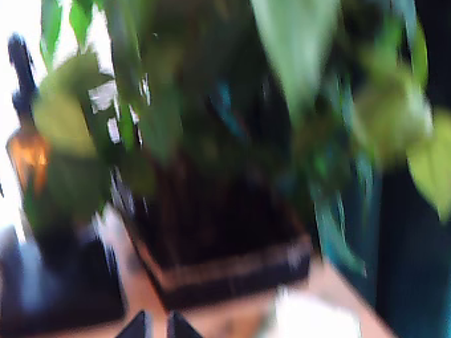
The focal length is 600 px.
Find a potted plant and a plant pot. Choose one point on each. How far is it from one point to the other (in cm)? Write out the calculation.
Potted plant: pixel (256, 80), depth ≈ 37.4 cm
Plant pot: pixel (239, 265), depth ≈ 44.1 cm
Difference across the image ≈ 12.3 cm
Depth difference = 44.1 − 37.4 = 6.7 cm
Total distance = √(difference across the image² + depth difference²) = √(12.3² + 6.7²) = 14.0 cm
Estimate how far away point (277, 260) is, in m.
0.44
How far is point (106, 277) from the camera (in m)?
0.47
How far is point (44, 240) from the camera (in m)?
0.52
